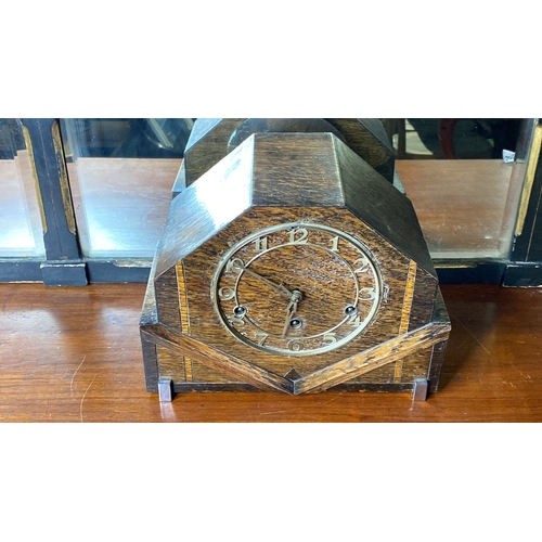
Input: Please tell me the depth of the clock dial as seen from the camera. (Unit: cm) Roughly is fine. Tell me briefly.
Output: The depth is 99 centimetres.
Input: Please tell me the depth of the oak clock case at <293, 279> as seen from the camera. (Unit: cm) Roughly is fine. Tell me briefly.
Output: The depth is 99 centimetres.
Input: Please tell me the depth of the spot at pixel <322, 403> as seen from the camera. (Unit: cm) Roughly is fine. Tell me briefly.
Output: The depth is 107 centimetres.
Input: Please tell me the depth of the spot at pixel <41, 202> as seen from the camera. (Unit: cm) Roughly is fine. Tell me briefly.
Output: The depth is 123 centimetres.
Input: Please tell me the depth of the spot at pixel <157, 314> as seen from the camera. (Unit: cm) Roughly is fine. Tell me briefly.
Output: The depth is 102 centimetres.
